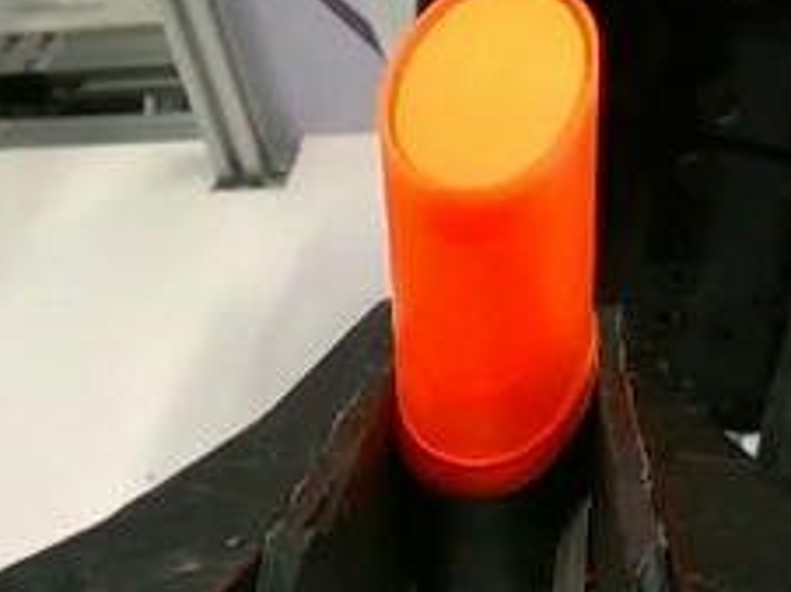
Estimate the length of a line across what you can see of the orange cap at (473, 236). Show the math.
Actual size ≈ 1.6 cm
Edge pixels: (390, 236), (593, 236)
Size in the image = 593 - 390 = 203 px
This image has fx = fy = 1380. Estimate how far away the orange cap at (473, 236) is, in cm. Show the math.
Depth = focal length · actual size / size in the image = 1380 · 1.6 / 203 = 10.9 cm
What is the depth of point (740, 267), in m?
0.198
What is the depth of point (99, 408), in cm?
73.4
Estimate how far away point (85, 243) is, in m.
0.856
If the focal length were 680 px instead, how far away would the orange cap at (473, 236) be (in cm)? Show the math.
Depth = focal length · actual size / size in the image = 680 · 1.6 / 203 = 5.4 cm
